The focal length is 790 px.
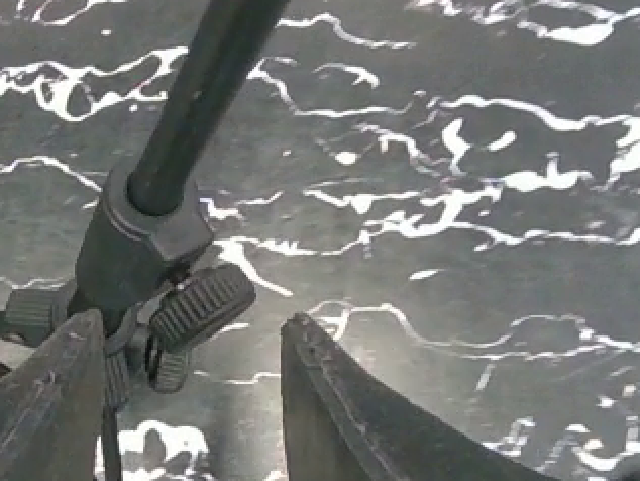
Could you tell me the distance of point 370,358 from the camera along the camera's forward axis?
1.097 ft

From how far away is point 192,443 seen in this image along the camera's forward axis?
1.049 feet

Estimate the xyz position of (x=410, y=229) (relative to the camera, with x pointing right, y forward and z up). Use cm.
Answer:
(3.8, 34.7, 0.5)

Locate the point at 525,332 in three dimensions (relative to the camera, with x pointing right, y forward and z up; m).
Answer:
(0.084, 0.344, -0.038)

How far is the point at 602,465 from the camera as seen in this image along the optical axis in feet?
1.102

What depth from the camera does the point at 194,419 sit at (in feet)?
1.055

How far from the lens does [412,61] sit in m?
0.364

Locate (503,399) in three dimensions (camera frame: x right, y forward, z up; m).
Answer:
(0.073, 0.337, -0.064)

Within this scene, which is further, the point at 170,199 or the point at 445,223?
the point at 445,223

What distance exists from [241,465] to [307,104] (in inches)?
6.20

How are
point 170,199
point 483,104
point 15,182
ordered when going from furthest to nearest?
point 483,104 → point 15,182 → point 170,199

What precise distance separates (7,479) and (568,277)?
308mm

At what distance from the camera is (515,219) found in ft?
1.159

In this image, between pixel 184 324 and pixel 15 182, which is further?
pixel 15 182

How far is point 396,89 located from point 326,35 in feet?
0.133

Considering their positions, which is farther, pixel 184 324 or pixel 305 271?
pixel 305 271

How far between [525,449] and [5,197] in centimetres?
24.2

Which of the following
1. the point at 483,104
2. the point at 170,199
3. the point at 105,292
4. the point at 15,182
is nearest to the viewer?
the point at 170,199

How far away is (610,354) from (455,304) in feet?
0.215

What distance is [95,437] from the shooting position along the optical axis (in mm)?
129

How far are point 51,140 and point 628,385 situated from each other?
264 mm

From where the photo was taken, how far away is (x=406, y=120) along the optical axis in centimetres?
35.8

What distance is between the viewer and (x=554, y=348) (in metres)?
0.344
